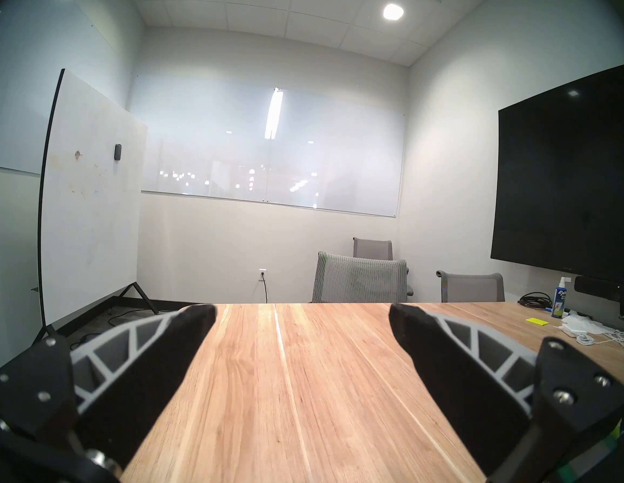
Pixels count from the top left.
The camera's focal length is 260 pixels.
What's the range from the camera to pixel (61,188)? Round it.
Pixel (61,188) sits about 128 centimeters away.
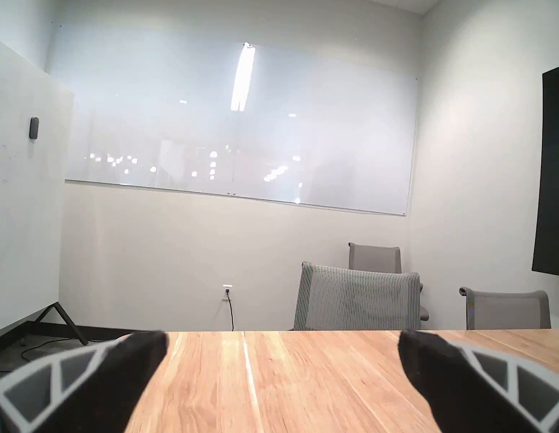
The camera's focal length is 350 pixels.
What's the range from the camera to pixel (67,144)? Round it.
Pixel (67,144) sits about 239 centimeters away.
